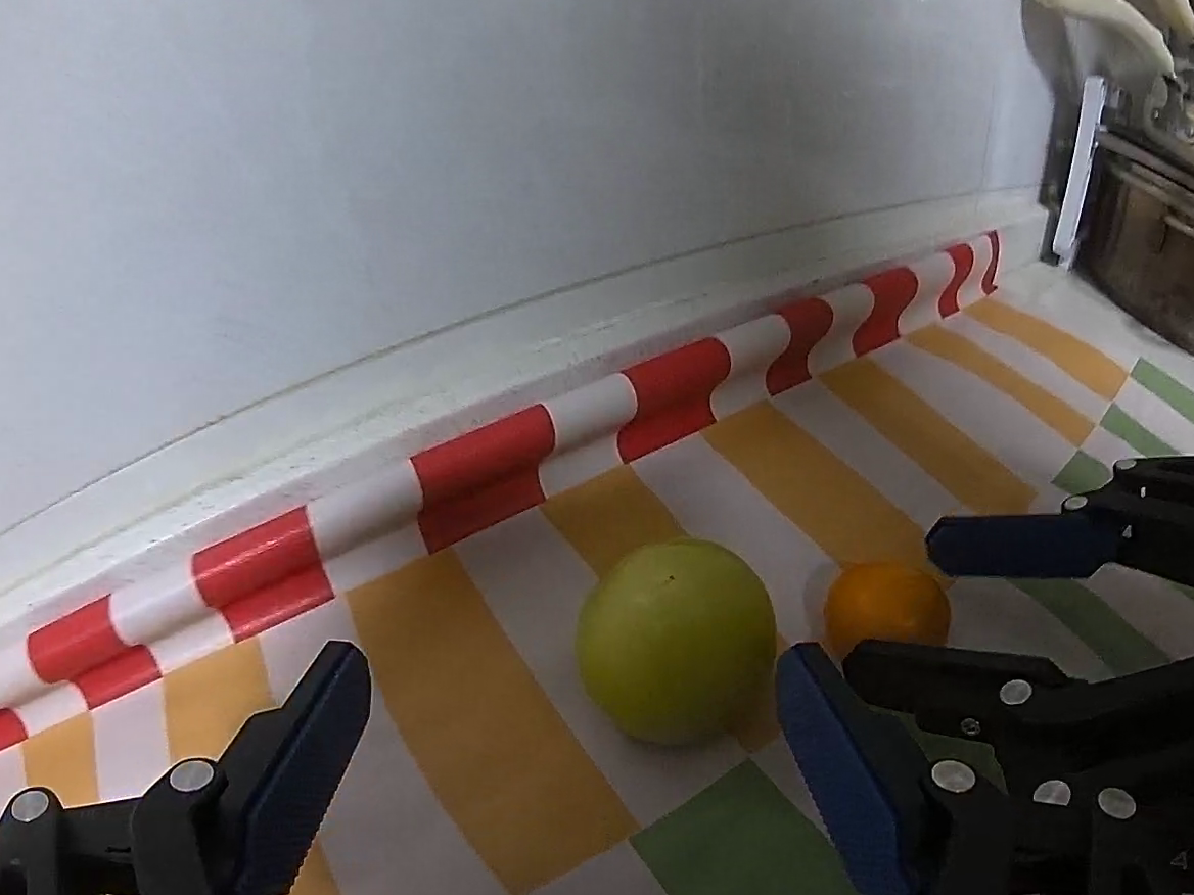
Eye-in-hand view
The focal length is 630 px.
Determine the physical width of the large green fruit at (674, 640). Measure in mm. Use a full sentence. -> For the large green fruit at (674, 640), the width is 47 mm.
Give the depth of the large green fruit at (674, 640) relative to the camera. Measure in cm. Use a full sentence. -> The large green fruit at (674, 640) sits 13.0 cm from the camera.
